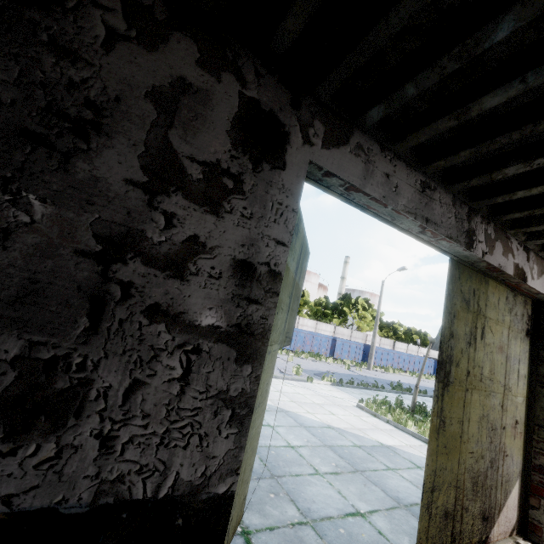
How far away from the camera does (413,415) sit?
1072 cm

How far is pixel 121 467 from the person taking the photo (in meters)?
1.64

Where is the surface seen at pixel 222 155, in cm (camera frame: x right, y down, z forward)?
(-37, -87, 204)

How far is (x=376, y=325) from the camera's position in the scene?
26938 millimetres

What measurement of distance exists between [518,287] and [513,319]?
547 mm

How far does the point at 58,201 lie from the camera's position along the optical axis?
1560 mm

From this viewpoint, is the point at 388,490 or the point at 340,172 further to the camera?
the point at 388,490

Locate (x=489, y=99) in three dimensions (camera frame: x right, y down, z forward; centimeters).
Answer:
(172, -136, 215)

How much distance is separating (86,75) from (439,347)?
4515 millimetres

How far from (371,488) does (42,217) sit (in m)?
6.30

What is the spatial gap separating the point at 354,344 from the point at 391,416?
20211 mm

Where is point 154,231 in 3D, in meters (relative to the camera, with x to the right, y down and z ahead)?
(-0.77, -0.27, 1.79)

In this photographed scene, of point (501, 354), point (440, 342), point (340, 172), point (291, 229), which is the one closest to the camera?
point (291, 229)

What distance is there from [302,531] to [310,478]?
1.35 meters

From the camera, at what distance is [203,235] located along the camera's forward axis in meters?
1.94

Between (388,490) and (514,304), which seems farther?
(388,490)

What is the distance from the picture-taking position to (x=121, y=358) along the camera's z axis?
1668 millimetres

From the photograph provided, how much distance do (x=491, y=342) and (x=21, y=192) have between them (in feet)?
19.0

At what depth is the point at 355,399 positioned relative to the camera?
12.0 m

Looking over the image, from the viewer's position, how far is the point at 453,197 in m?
3.46

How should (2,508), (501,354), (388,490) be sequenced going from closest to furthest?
1. (2,508)
2. (501,354)
3. (388,490)

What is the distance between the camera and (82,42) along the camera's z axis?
65.1 inches

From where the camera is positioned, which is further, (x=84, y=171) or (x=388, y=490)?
(x=388, y=490)
